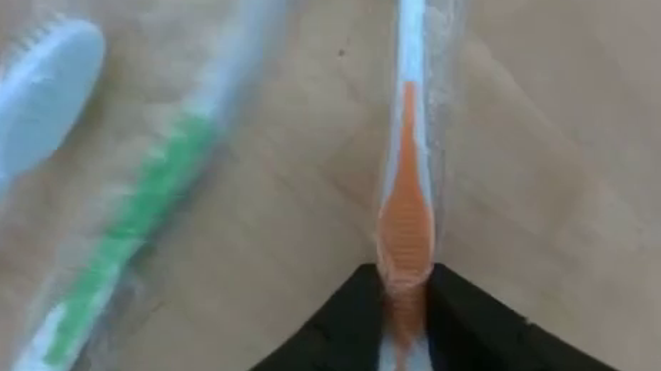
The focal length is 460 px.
<question>what depth is the orange-handled toothbrush at (409, 216) at
In centimeters, please.</question>
<answer>about 10.1 cm</answer>
<question>Q: distance between pixel (79, 348) and the orange-handled toothbrush at (409, 216), in centimeters?</question>
<answer>about 8.1 cm</answer>
<question>For this image, determine the depth of pixel (13, 206). In centimeters, please.</question>
<answer>about 10.2 cm</answer>
<question>What is the depth value of pixel (79, 348), in centimeters?</question>
<answer>about 10.6 cm</answer>
